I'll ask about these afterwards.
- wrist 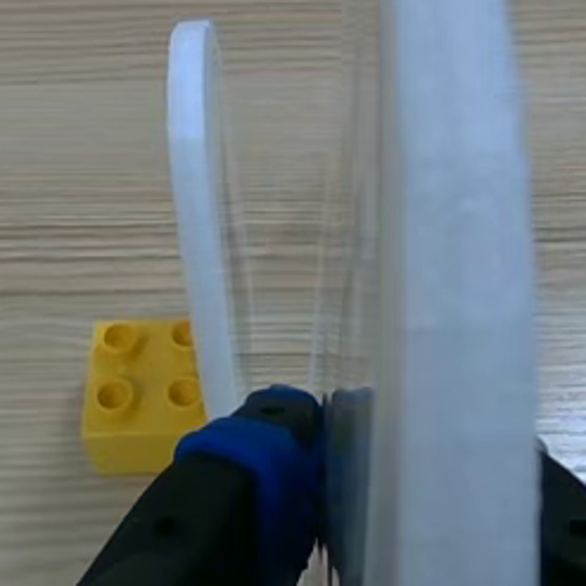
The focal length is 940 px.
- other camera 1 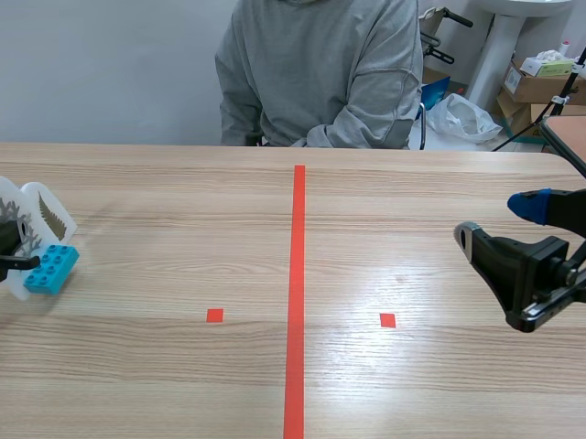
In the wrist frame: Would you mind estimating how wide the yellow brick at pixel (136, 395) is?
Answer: approximately 0.027 m
